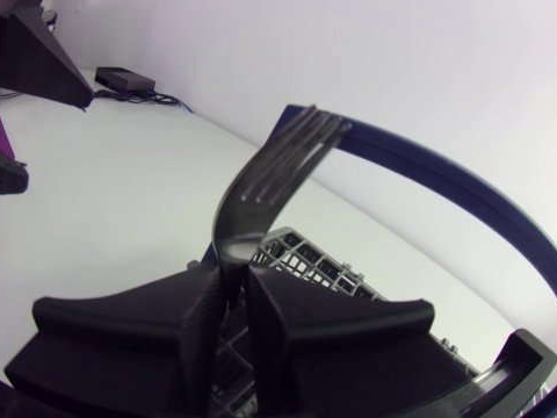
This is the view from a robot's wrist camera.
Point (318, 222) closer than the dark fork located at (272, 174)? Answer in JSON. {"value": false}
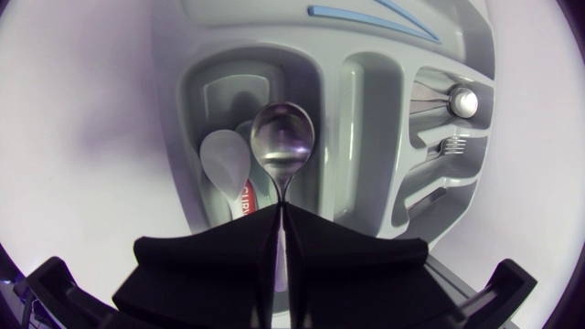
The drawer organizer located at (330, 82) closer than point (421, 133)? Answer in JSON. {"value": true}
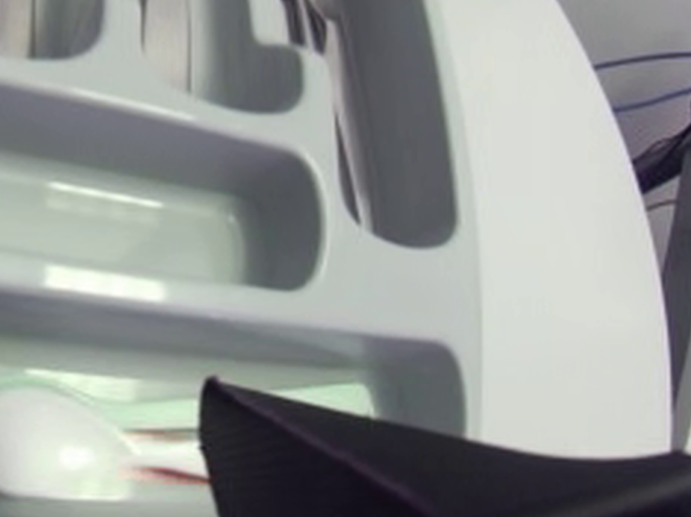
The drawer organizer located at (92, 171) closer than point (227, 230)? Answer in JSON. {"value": true}
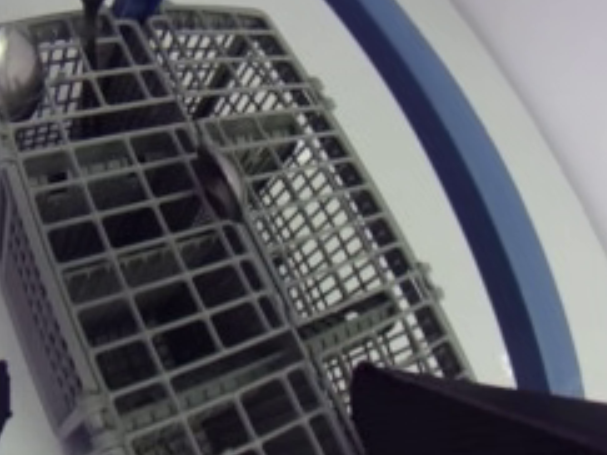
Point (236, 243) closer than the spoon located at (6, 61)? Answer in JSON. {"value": false}
